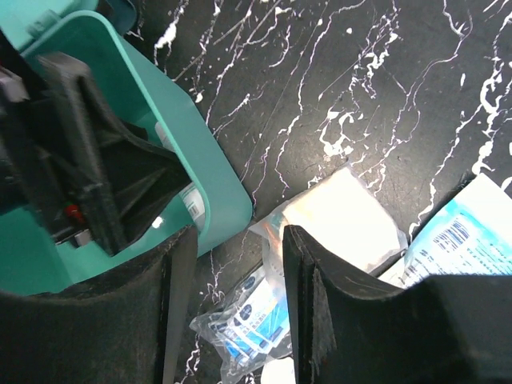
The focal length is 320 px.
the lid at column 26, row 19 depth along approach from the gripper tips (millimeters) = 127
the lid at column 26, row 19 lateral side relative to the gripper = left
